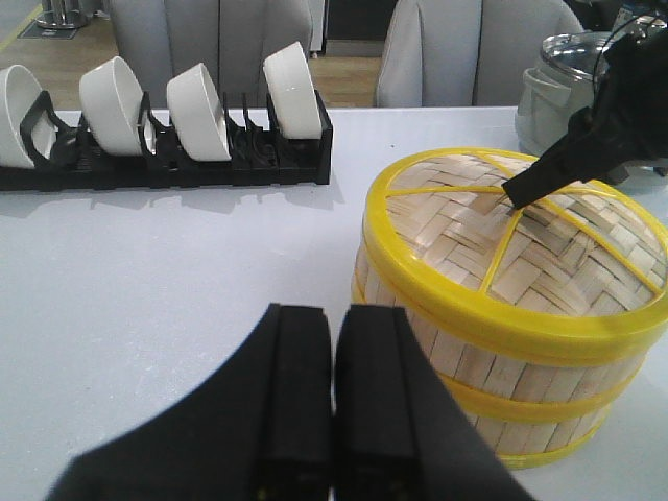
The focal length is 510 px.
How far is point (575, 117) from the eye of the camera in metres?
0.32

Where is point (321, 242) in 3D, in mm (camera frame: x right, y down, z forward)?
(-14, 17, 558)

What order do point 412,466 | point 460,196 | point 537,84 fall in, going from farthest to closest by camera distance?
point 537,84, point 460,196, point 412,466

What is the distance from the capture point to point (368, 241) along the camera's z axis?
35.4 centimetres

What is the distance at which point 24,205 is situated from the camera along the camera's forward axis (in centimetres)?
56.5

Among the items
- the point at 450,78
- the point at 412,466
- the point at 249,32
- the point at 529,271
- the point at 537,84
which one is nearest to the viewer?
the point at 412,466

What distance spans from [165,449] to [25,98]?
630 mm

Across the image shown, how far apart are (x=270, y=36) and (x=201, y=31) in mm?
186

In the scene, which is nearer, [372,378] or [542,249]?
[372,378]

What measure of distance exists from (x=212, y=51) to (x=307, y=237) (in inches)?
38.52

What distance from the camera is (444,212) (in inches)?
13.86

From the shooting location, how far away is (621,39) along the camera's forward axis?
1.002 feet

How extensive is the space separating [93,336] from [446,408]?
415mm

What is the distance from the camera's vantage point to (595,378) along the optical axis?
313 mm

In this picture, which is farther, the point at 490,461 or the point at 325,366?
the point at 325,366

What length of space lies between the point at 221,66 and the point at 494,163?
1.13 metres

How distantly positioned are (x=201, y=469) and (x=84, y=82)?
60.3 centimetres

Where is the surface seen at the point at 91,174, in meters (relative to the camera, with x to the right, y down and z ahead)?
(-0.277, -0.060, 0.587)

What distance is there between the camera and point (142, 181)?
1.977 ft

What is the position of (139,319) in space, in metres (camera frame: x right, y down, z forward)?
(-0.170, 0.080, 0.446)

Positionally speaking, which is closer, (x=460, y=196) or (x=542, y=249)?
(x=542, y=249)

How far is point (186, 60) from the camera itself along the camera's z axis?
1361mm

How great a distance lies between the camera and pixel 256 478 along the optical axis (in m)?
0.06
